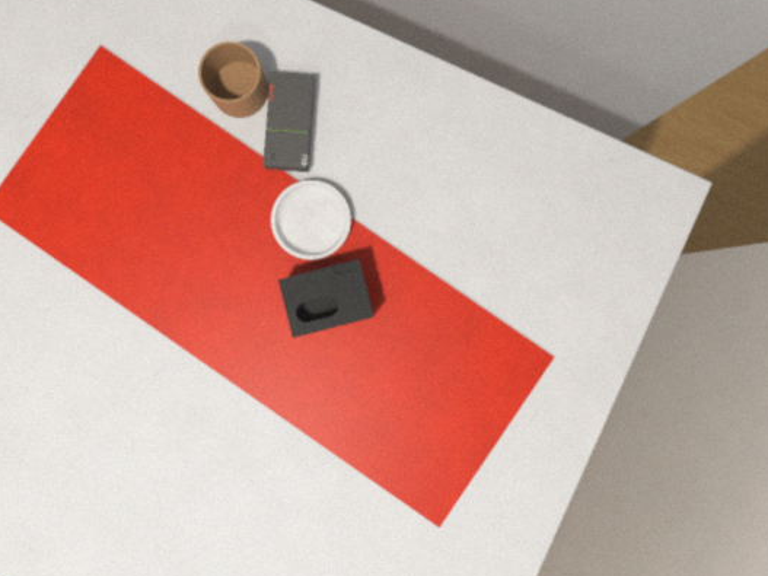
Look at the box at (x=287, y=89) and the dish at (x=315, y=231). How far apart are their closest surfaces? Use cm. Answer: 1.3 cm.
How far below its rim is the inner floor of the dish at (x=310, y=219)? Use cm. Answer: 1.4 cm.
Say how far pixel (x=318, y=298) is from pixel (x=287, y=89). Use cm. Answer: 24.2 cm.
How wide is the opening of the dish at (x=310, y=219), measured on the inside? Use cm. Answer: 8.3 cm.
